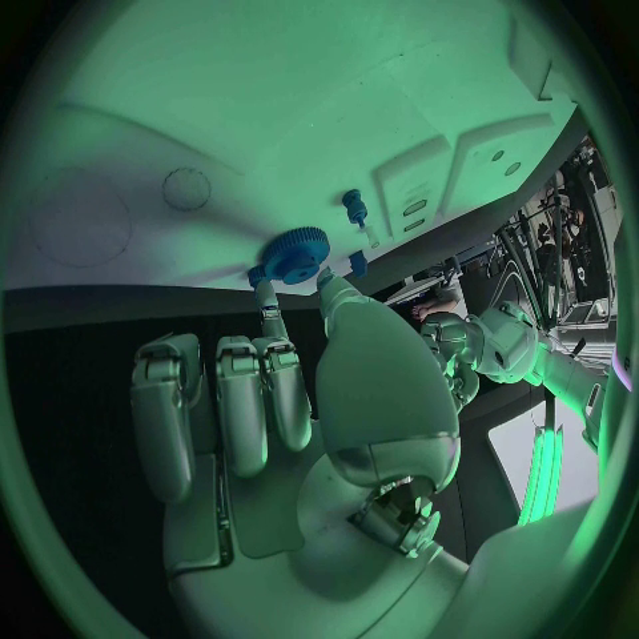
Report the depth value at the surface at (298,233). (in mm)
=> Its depth is about 128 millimeters.
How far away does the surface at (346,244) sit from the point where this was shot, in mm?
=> It's 184 millimeters away.
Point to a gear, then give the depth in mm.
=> (297,254), 138 millimeters
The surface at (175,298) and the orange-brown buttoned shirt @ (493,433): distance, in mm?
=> I can't see the orange-brown buttoned shirt here.
